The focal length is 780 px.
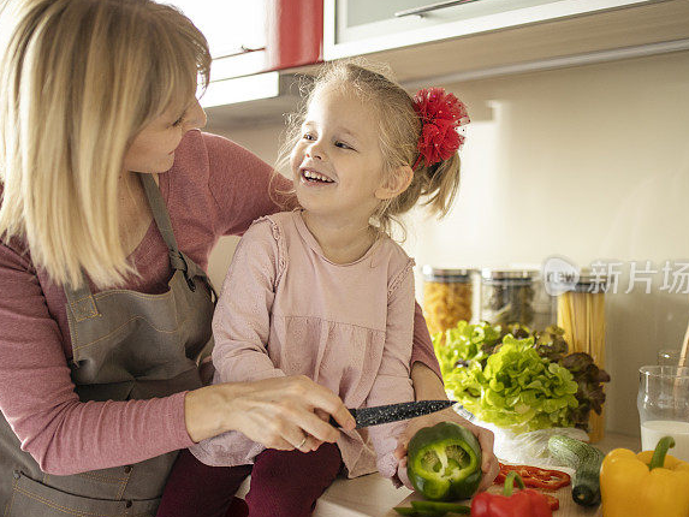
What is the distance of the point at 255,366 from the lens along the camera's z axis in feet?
3.32

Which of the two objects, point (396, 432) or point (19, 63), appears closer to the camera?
point (19, 63)

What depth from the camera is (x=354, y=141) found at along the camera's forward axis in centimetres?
113

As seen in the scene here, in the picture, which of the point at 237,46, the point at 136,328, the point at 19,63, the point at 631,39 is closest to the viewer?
the point at 19,63

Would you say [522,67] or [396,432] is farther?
[522,67]

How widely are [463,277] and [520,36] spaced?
49 cm

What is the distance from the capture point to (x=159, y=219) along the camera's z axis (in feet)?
3.65

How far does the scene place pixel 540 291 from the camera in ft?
4.90

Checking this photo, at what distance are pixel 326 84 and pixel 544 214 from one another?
22.0 inches

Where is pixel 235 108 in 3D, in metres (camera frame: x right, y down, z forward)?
(-0.24, -0.33, 1.71)

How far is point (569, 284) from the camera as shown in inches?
54.5

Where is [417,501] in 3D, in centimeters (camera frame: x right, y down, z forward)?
(9, 29, 91)

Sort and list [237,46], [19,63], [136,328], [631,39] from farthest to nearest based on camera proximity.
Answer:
1. [237,46]
2. [631,39]
3. [136,328]
4. [19,63]

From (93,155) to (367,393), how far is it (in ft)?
1.66

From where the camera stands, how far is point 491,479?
3.35 ft

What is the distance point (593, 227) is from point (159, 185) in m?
0.79

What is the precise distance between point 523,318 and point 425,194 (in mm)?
344

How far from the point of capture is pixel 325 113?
114 centimetres

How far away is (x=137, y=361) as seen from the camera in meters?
1.10

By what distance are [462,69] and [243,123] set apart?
687 millimetres

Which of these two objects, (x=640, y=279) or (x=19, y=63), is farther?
(x=640, y=279)

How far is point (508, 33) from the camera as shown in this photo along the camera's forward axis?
1175 millimetres

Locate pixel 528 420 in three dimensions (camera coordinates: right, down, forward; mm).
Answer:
(296, 261, 1249)
